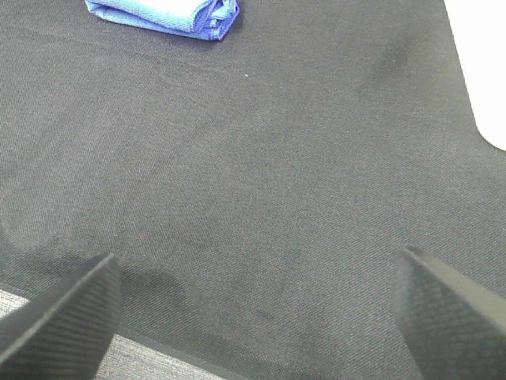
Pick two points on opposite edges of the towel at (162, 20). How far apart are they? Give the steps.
Physical span ≈ 16.2 cm
Opposite edges: (107, 20), (235, 20)
Apparent span = 235 - 107 = 128 px
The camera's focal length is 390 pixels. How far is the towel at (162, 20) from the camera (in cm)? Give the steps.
Depth = focal length · physical span / apparent span = 390 · 16.2 / 128 = 49.4 cm
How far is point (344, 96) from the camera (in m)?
0.44
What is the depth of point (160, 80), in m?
0.46
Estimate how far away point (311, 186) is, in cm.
38.6
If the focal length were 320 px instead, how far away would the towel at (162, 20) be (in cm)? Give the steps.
Depth = focal length · physical span / apparent span = 320 · 16.2 / 128 = 40.5 cm
